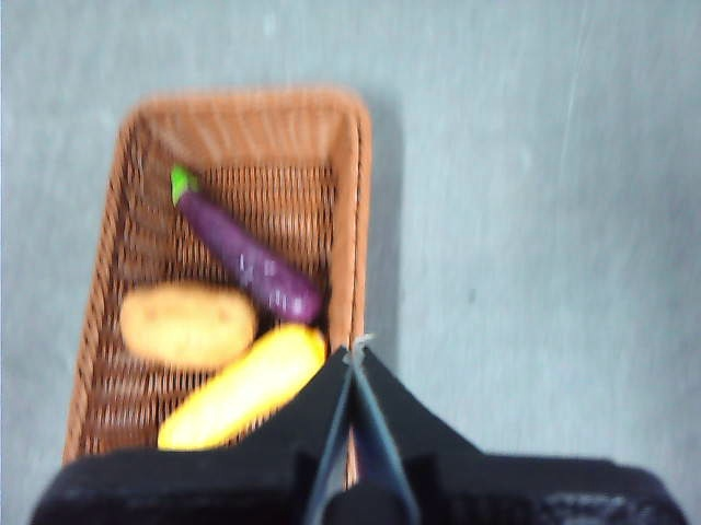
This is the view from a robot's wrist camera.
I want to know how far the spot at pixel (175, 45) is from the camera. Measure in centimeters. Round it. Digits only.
47
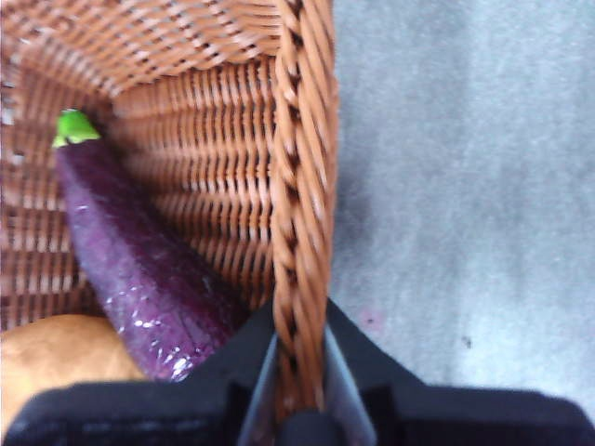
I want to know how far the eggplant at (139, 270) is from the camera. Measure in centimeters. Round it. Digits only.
16
